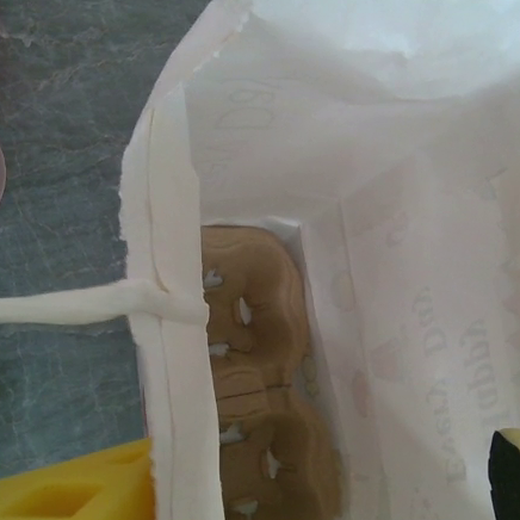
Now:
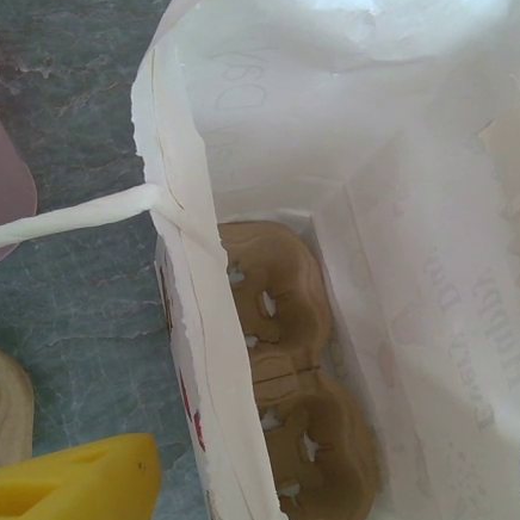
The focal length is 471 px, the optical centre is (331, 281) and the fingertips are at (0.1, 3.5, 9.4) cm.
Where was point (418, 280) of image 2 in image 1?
[404, 317]
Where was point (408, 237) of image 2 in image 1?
[395, 271]
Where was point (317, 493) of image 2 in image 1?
[275, 513]
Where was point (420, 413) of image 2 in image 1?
[388, 450]
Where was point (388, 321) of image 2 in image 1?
[367, 351]
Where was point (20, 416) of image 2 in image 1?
out of view
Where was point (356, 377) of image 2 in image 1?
[327, 397]
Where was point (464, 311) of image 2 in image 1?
[449, 359]
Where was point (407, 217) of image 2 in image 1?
[401, 249]
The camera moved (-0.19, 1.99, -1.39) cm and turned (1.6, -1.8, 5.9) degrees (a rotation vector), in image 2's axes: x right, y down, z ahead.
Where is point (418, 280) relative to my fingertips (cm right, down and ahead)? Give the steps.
In image 1: (404, 317)
Lens distortion: small
Without the rotation = (404, 317) rotated by (-1.6, 1.8, -5.9) degrees = (423, 322)
Disparity in y = 322 − 280 = 42 px
Pixels from centre = 322 − 281 = 41 px
Depth = (focal length × move down − pixels from centre × move ahead) ÷ disparity = (471 × 1.99 − 41 × (-1.39)) ÷ 42 = (937.29 − (-56.99)) ÷ 42 = 994.28 ÷ 42 = 23.7 cm
Right of the camera = (x − centre x) × depth ÷ focal length = (418 − 331) × 23.7 ÷ 471 = 4.4 cm
Down from the camera = (y − centre y) × depth ÷ focal length = (280 − 281) × 23.7 ÷ 471 = -0.1 cm
Offset = (right, down, depth) − fingertips = (4.4, -0.1, 23.7) − (0.1, 3.5, 9.4) = (4.3, -3.6, 14.3) cm
Between the fingers? no
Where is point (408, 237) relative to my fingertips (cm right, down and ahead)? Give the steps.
In image 1: (395, 271)
Lens distortion: small
Without the rotation = (395, 271) rotated by (-1.6, 1.8, -5.9) degrees = (409, 277)
Disparity in y = 277 − 237 = 40 px
Pixels from centre = 277 − 281 = -4 px
Depth = (focal length × move down − pixels from centre × move ahead) ÷ disparity = (471 × 1.99 − (-4) × (-1.39)) ÷ 40 = (937.29 − 5.56) ÷ 40 = 931.73 ÷ 40 = 23.3 cm
Right of the camera = (x − centre x) × depth ÷ focal length = (408 − 331) × 23.3 ÷ 471 = 3.8 cm
Down from the camera = (y − centre y) × depth ÷ focal length = (237 − 281) × 23.3 ÷ 471 = -2.2 cm
Offset = (right, down, depth) − fingertips = (3.8, -2.2, 23.3) − (0.1, 3.5, 9.4) = (3.7, -5.7, 13.9) cm
Between the fingers? no
